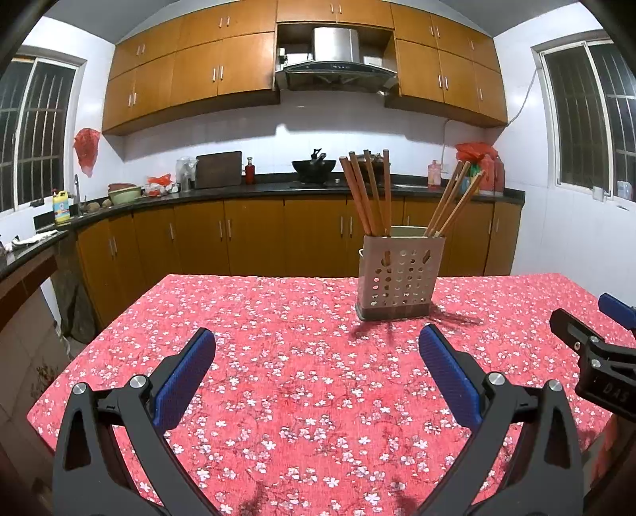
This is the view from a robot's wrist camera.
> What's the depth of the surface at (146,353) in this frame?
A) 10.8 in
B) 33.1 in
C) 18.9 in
A
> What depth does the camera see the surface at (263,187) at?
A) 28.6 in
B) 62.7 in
B
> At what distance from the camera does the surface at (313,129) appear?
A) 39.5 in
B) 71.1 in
B
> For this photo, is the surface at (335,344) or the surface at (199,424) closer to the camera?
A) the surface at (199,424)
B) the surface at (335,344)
A
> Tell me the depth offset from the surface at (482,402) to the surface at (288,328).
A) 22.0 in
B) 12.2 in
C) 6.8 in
B
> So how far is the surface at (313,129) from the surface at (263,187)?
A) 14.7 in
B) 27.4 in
B
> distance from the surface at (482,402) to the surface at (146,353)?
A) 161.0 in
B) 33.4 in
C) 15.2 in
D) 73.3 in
C
